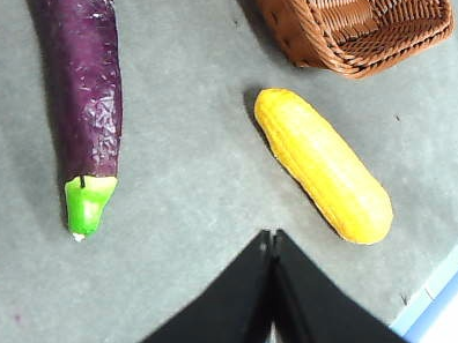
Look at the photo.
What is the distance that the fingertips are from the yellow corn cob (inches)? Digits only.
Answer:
8.6
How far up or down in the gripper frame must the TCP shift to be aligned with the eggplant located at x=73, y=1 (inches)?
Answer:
1.8 up
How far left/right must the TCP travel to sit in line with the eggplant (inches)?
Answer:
3.9 to the left
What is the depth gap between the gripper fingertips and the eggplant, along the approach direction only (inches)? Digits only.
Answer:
6.2
